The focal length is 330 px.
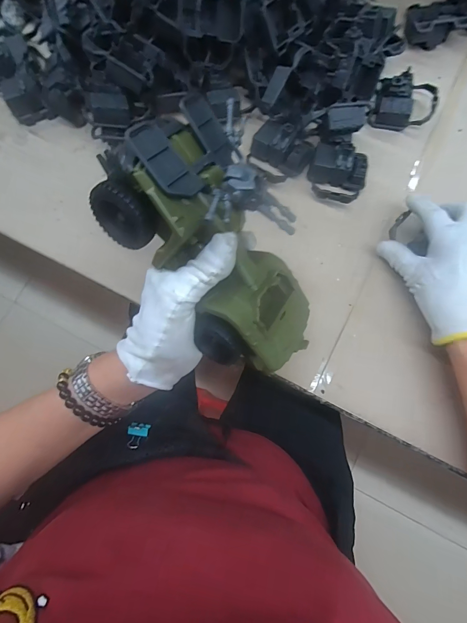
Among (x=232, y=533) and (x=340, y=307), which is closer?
(x=232, y=533)

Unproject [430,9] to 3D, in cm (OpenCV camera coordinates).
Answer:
(26.2, -40.1, 43.9)

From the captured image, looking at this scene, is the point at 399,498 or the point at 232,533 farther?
the point at 399,498

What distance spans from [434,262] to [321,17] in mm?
340

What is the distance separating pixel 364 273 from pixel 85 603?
1.190 feet

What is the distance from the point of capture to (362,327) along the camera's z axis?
0.363m

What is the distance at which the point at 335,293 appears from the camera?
375 mm

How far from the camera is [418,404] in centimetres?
34.6

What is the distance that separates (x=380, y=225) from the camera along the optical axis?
1.268 feet

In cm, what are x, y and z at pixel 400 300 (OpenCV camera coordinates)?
(18.4, -1.2, 36.4)

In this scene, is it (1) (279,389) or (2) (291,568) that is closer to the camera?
(2) (291,568)

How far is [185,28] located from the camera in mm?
349

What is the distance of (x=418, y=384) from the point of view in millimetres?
348

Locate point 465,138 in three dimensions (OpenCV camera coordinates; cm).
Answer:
(29.4, -21.9, 41.9)

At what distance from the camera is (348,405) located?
34.8 centimetres

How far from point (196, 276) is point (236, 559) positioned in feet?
0.589

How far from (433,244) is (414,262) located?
2.5 cm

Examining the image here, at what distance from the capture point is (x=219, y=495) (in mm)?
263

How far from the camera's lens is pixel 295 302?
26.7cm

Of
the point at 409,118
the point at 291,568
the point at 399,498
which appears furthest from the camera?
the point at 399,498

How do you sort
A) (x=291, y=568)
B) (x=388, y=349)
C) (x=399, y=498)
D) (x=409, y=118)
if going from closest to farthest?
(x=291, y=568) → (x=388, y=349) → (x=409, y=118) → (x=399, y=498)

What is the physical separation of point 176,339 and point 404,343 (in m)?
0.257

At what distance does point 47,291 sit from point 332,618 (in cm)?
117.6
